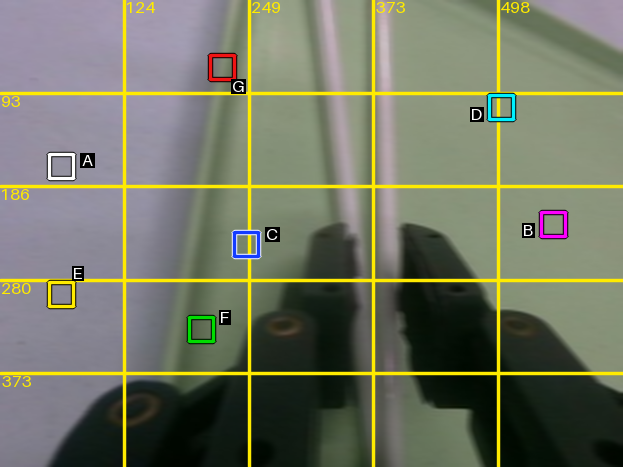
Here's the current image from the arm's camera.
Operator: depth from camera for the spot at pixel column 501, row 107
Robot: 17.9 cm.
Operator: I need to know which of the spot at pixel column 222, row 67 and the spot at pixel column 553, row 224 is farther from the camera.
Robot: The spot at pixel column 553, row 224.
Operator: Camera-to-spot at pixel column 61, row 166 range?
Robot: 10.4 cm.
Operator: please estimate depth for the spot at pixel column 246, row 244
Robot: 11.3 cm.
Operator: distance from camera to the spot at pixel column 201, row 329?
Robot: 10.1 cm.
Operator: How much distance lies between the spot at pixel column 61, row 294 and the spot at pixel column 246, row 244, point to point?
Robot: 4.3 cm.
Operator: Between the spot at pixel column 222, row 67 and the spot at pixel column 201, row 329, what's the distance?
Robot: 7.0 cm.
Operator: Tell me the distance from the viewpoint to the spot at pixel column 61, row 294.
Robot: 9.4 cm.
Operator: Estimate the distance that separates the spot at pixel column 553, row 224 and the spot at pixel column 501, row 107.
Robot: 5.6 cm.
